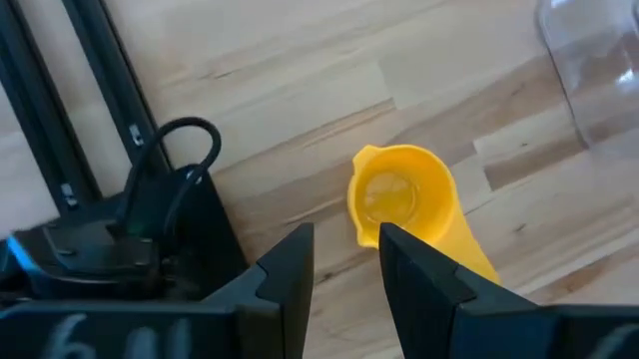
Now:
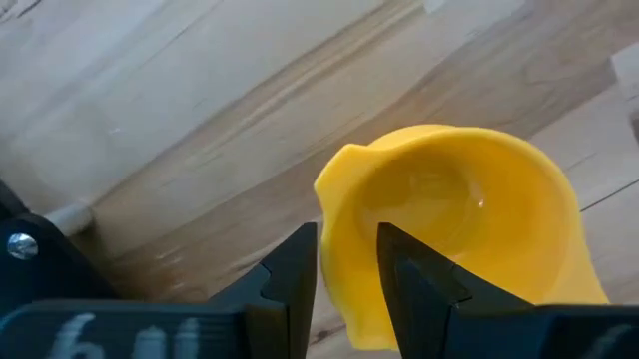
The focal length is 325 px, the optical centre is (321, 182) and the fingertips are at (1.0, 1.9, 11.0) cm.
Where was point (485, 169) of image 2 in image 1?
[420, 176]
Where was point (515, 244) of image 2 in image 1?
[433, 211]
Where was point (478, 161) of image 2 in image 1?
[417, 171]
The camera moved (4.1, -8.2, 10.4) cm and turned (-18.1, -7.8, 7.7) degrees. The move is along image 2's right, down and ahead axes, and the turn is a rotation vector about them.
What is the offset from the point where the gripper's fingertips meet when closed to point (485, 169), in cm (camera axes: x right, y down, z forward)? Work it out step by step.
Match in image 1: (420, 176)
Lens distortion: small
With the camera's turn undone = (420, 176) rotated by (18.1, 7.8, -7.7) degrees = (470, 47)
Shift in y = 47 − 169 = -122 px
Pixels from centre = 47 − 182 = -135 px
Depth = (focal length × move down − pixels from centre × move ahead) / shift = (325 × (-8.2) − (-135) × 10.4) / (-122) = (-2665 − (-1404)) / (-122) = -1261 / (-122) = 10.3 cm
Right of the camera = (x − centre x) × depth / focal length = (485 − 321) × 10.3 / 325 = 5.2 cm
Down from the camera = (y − centre y) × depth / focal length = (169 − 182) × 10.3 / 325 = -0.4 cm
From the fingertips = (right, down, depth) − fingertips = (5.2, -0.4, 10.3) − (1.0, 1.9, 11.0) = (4.2, -2.3, -0.7) cm
Between the fingers? no
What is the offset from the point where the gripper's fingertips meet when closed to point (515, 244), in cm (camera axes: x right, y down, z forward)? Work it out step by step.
Match in image 1: (433, 211)
Lens distortion: small
With the camera's turn undone = (433, 211) rotated by (18.1, 7.8, -7.7) degrees = (486, 86)
Shift in y = 86 − 244 = -158 px
Pixels from centre = 86 − 182 = -96 px
Depth = (focal length × move down − pixels from centre × move ahead) / shift = (325 × (-8.2) − (-96) × 10.4) / (-158) = (-2665 − (-998.4)) / (-158) = -1666.6 / (-158) = 10.5 cm
Right of the camera = (x − centre x) × depth / focal length = (515 − 321) × 10.5 / 325 = 6.3 cm
Down from the camera = (y − centre y) × depth / focal length = (244 − 182) × 10.5 / 325 = 2.0 cm
From the fingertips = (right, down, depth) − fingertips = (6.3, 2.0, 10.5) − (1.0, 1.9, 11.0) = (5.3, 0.1, -0.5) cm
Between the fingers? no
